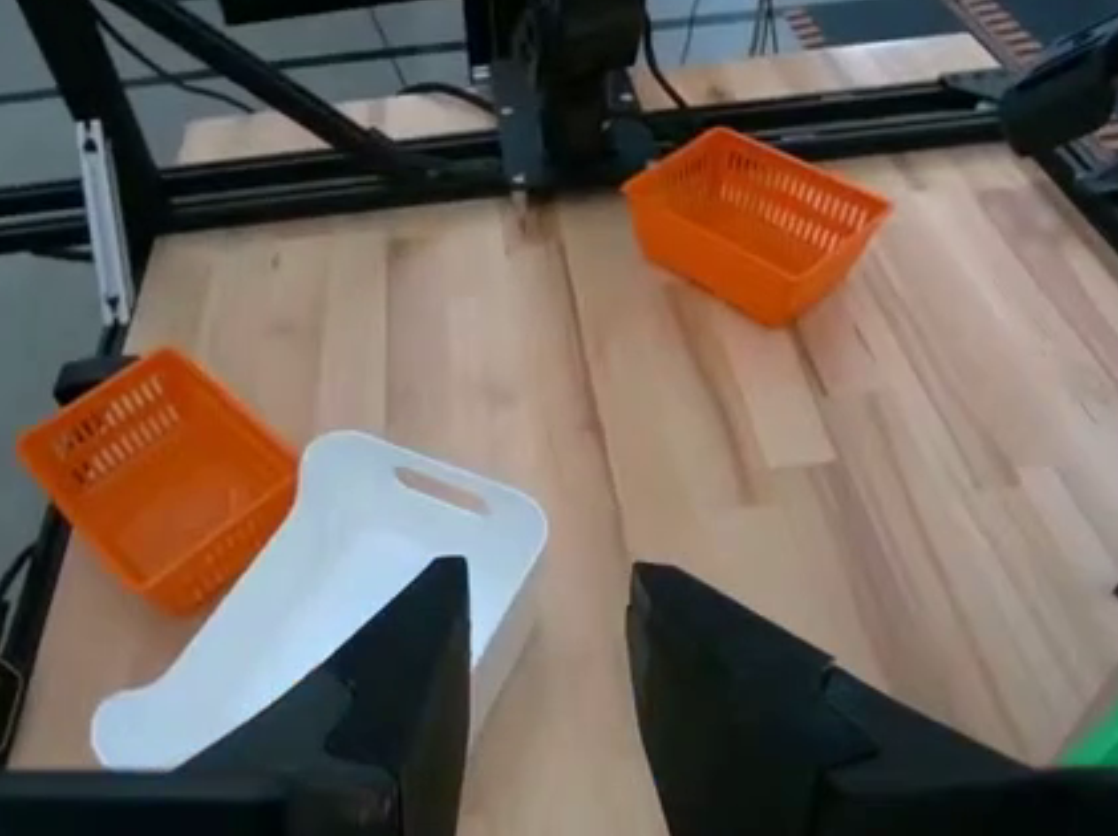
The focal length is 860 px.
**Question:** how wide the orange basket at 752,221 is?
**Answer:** Close to 160 millimetres.

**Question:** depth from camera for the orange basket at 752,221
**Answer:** I'd estimate 652 millimetres.

